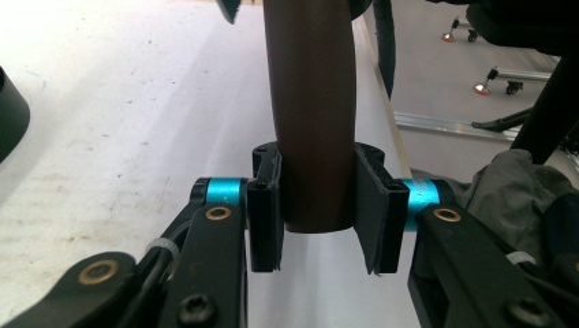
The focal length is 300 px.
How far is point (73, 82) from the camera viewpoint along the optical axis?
0.265 meters

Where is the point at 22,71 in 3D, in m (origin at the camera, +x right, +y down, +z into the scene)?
(-0.246, -0.085, 0.271)

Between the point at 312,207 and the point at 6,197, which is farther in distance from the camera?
the point at 6,197

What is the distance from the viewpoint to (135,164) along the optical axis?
0.208 metres

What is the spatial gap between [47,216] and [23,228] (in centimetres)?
1.2

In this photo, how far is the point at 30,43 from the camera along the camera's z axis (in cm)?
30.5

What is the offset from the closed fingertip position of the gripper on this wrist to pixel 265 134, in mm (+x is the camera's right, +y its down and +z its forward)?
(-29, -31, 123)

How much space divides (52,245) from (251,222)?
0.501 ft

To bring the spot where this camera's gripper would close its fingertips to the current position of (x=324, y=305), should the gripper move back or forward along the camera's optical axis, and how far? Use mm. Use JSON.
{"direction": "forward", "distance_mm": 41}

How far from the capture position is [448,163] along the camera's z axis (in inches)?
47.10

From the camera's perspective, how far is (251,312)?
0.493ft

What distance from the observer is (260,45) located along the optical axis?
0.328 metres

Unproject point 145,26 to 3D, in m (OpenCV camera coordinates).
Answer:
(-0.168, -0.160, 0.343)

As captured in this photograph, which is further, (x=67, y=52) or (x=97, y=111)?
(x=67, y=52)

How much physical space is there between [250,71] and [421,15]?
2329 millimetres

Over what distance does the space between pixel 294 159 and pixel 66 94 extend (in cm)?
25.4

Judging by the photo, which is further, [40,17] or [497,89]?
[497,89]

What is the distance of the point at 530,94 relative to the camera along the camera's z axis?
1.552 m

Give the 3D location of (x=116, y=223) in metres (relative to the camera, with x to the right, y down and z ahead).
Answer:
(-0.104, 0.036, 0.178)

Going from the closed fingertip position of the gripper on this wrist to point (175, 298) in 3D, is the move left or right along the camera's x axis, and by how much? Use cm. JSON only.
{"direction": "left", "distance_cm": 2.8}

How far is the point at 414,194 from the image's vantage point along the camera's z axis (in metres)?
0.083

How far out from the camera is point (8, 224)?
173mm

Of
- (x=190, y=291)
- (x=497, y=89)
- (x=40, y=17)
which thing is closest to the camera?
(x=190, y=291)

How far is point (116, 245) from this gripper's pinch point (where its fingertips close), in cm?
12.8

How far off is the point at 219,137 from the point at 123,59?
6.05 inches

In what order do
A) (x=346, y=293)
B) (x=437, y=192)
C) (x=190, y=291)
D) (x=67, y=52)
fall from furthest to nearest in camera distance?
(x=67, y=52), (x=346, y=293), (x=437, y=192), (x=190, y=291)

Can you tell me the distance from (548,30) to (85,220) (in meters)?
0.440
